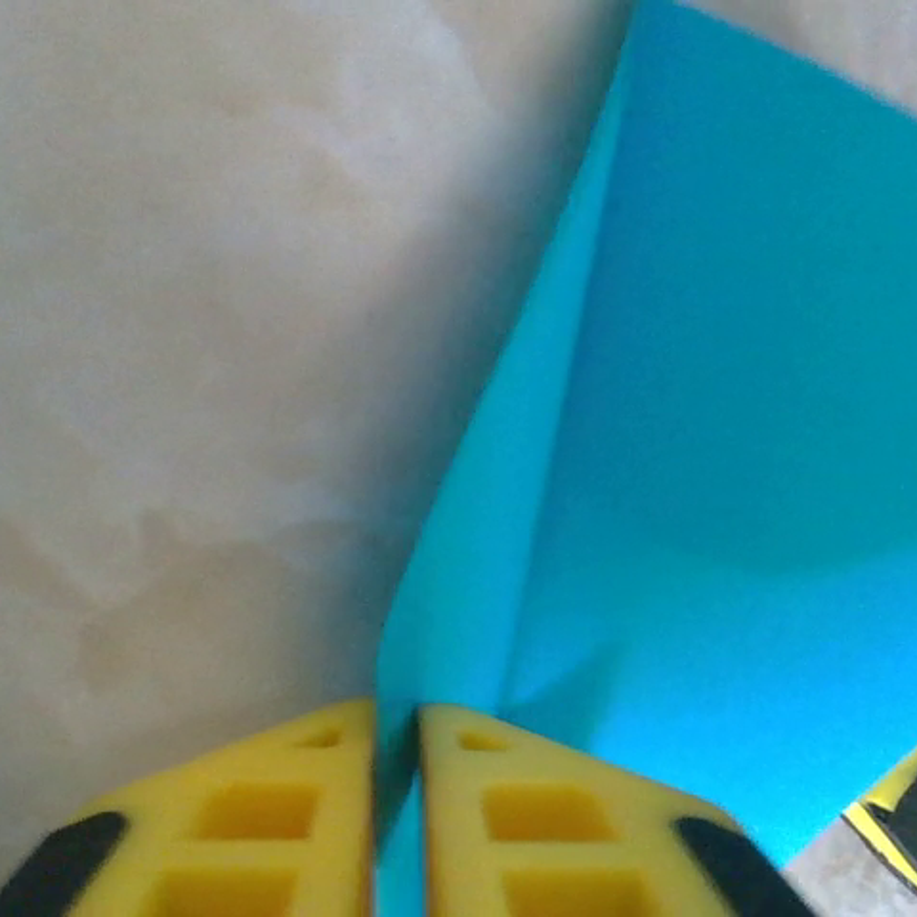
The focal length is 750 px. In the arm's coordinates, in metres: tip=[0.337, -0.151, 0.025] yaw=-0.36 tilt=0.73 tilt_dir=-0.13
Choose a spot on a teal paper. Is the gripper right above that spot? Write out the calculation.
Teal paper: at (715, 558)
Going straight down, the gripper lands at: (347, 699)
Gap right in the image ≈ 0.053 m
Gap up in the image ≈ 0.013 m
Image right, in the arm's axes = (cos(yaw), sin(yaw)) = (cos(-0.36), sin(-0.36)) = (0.936, -0.352)
Image up, in the arm's axes = (-sin(yaw), cos(yaw)) = (0.352, 0.936)
Move = gap right * image right + gap up * image up = 0.053 * (0.936, -0.352) + 0.013 * (0.352, 0.936) = (0.054, -0.006) m
Target = tip + move = (0.337, -0.151) + (0.054, -0.006) = (0.391, -0.157) m
Distance to move = sqrt(0.054^2 + (-0.006)^2) = 0.054 m
Lined up (within 0.02 m)? 0.054 >= 0.02, so no
